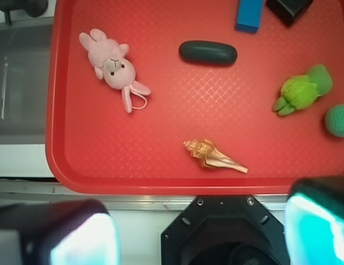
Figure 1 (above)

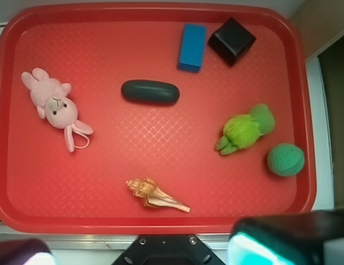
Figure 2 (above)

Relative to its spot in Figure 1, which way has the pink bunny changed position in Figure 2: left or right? left
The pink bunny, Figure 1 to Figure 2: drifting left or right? left
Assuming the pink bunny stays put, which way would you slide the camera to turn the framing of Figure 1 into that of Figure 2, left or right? right
